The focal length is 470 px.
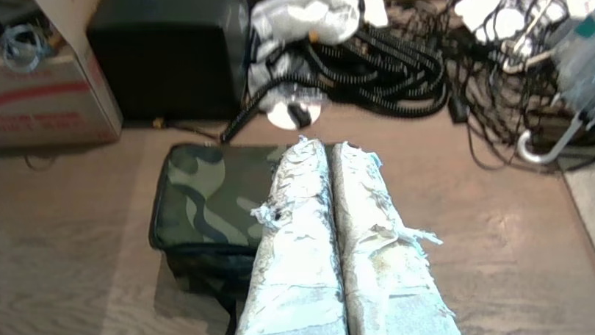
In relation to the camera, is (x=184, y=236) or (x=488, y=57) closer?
(x=184, y=236)

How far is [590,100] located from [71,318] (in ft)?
3.073

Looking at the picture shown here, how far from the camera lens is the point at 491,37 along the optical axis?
1.066m

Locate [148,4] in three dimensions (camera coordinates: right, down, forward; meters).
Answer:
(-0.272, -0.298, 0.874)

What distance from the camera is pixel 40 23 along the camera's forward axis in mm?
870

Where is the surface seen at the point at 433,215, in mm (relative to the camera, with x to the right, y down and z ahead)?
(248, 89, 866)

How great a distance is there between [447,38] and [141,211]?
0.788 metres

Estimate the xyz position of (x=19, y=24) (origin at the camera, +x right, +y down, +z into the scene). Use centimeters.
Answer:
(-50.8, -26.0, 86.3)

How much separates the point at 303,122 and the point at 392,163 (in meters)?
0.206

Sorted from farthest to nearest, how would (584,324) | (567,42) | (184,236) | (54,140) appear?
(54,140), (567,42), (584,324), (184,236)

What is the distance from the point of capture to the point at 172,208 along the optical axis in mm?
684

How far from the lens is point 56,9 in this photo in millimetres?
793

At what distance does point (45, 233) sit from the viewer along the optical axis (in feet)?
2.885

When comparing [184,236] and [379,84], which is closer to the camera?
[184,236]

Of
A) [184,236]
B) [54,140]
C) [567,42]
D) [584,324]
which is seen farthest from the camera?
[54,140]

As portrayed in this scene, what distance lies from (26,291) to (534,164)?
3.161ft

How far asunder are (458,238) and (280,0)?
642 millimetres

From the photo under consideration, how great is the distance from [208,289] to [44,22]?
0.578 meters

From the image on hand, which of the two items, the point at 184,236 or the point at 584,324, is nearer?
the point at 184,236

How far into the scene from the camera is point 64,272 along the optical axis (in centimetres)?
82.8

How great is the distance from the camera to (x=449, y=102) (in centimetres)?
102.4

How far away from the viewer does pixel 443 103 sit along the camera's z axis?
3.345 feet

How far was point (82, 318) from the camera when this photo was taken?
774 mm
